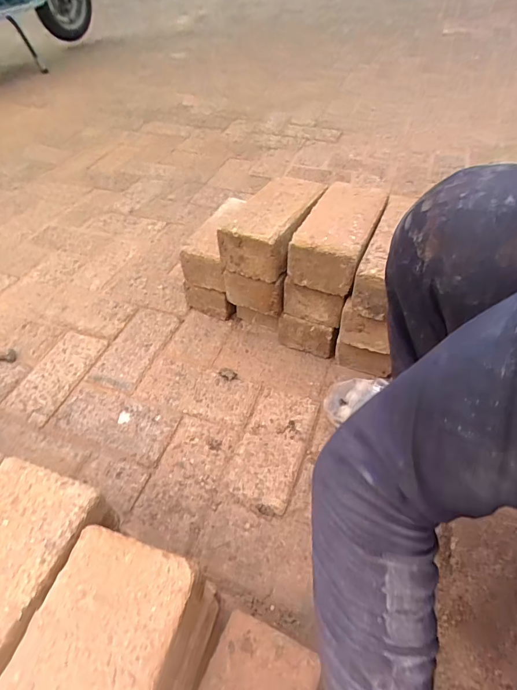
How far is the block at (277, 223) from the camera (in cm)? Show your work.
Edge pixels: (290, 178), (242, 276)
True span ≈ 18.8 cm
Span in pixels = √((290 - 242)² + (276 - 178)²) = 109 px
Focal length ≈ 400 px
Depth = focal length × true span / span in pixels = 400 × 18.8 / 109 = 69.0 cm
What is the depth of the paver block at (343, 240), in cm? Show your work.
Edge pixels: (354, 185), (310, 289)
True span ≈ 18.6 cm
Span in pixels = √((354 - 310)² + (289 - 185)²) = 113 px
Depth = focal length × true span / span in pixels = 400 × 18.6 / 113 = 65.8 cm
